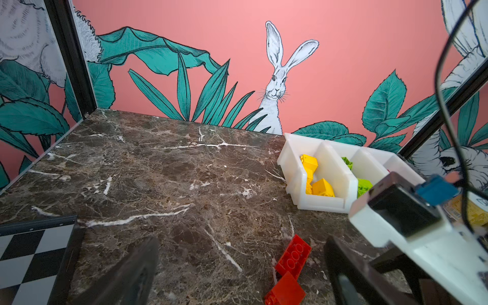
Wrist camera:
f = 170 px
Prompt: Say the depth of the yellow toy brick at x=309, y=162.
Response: 45.7 cm

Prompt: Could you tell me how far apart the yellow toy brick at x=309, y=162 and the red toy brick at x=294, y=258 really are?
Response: 24.4 cm

